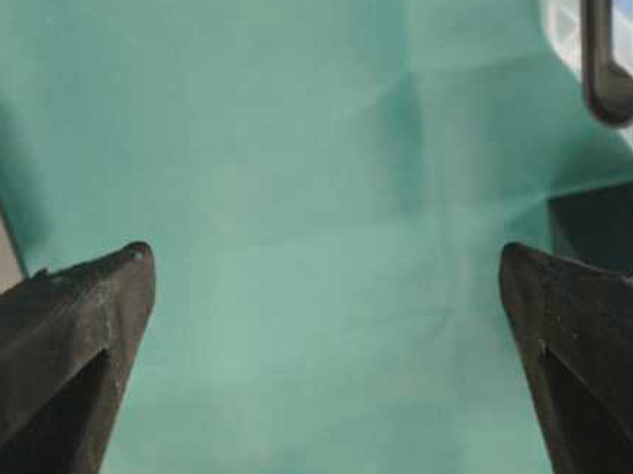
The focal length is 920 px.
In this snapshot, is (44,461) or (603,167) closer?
(44,461)

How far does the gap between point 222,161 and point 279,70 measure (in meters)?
0.048

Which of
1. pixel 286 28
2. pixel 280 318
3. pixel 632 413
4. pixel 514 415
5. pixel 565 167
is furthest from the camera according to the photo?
pixel 514 415

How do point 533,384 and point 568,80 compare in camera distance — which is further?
point 568,80

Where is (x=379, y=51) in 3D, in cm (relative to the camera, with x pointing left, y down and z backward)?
(-2.6, -7.6, -38.0)

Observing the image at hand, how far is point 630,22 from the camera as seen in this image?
0.272 metres

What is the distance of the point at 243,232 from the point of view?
41.7 cm

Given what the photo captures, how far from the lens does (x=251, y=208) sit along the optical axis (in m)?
0.411

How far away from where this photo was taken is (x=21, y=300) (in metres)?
0.127

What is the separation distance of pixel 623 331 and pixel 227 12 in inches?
11.19

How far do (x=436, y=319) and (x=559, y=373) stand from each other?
12.04 inches

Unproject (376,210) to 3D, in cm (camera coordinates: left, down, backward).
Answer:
(-2.7, -1.2, -41.5)

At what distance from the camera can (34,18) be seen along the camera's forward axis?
1.200 ft

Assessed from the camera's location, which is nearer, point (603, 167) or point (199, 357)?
point (603, 167)

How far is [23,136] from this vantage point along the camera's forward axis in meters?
0.390

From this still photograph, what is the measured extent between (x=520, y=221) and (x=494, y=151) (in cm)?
3.8

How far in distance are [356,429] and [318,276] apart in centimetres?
9.5

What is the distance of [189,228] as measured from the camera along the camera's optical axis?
414 millimetres

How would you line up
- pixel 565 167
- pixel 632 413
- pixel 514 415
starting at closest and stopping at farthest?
pixel 632 413, pixel 565 167, pixel 514 415

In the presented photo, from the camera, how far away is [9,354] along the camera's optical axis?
10.8 cm

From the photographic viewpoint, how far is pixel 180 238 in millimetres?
417

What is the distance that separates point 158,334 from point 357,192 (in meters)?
0.119

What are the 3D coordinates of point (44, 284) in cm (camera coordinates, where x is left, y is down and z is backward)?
(4.0, 0.7, -13.5)
